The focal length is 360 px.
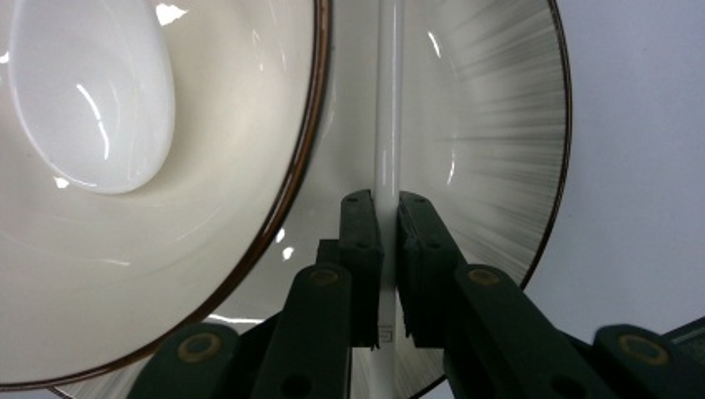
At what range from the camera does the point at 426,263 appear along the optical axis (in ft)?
0.24

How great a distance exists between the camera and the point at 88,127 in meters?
0.10

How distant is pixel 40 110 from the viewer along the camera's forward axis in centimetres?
9.5

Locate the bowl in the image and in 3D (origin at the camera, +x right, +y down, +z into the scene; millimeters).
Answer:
(207, 206), at (-43, 2, 106)

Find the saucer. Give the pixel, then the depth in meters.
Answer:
(499, 125), 0.105 meters

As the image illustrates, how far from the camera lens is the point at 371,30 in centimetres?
10.9

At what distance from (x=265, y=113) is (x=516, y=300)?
0.08m

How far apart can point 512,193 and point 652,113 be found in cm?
5.9

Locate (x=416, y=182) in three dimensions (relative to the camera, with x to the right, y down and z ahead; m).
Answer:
(0.020, -0.005, 0.114)

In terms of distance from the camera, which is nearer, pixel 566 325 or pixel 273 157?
pixel 273 157

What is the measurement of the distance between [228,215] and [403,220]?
5.2 centimetres

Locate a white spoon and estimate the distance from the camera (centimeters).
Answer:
(92,92), 9.2 centimeters

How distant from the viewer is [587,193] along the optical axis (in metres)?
0.12

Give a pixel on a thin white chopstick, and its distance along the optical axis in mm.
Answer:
(386, 100), 91 mm

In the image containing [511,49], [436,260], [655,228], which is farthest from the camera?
[655,228]

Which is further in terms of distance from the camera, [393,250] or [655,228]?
[655,228]

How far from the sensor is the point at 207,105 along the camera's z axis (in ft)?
0.34

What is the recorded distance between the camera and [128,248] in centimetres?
10.8

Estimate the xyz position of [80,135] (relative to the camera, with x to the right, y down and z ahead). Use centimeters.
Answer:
(-7.3, -1.7, 9.7)

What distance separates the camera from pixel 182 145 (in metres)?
0.10

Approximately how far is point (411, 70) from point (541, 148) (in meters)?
0.04
